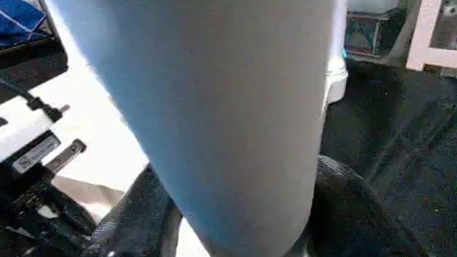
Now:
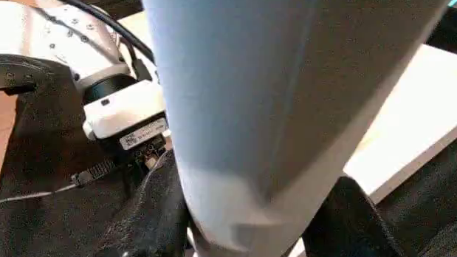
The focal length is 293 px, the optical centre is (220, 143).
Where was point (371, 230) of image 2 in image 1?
on the gripper
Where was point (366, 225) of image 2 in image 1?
on the gripper
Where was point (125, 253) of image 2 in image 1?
on the gripper
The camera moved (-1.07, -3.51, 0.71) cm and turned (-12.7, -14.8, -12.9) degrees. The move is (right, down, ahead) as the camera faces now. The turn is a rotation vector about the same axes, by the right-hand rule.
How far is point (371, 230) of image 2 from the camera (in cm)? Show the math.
Same point in image 1: it moves with the camera, so can't triangulate
Depth ≈ 6.8 cm
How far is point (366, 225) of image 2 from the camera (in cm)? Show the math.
Same point in image 1: it moves with the camera, so can't triangulate
Depth ≈ 6.9 cm
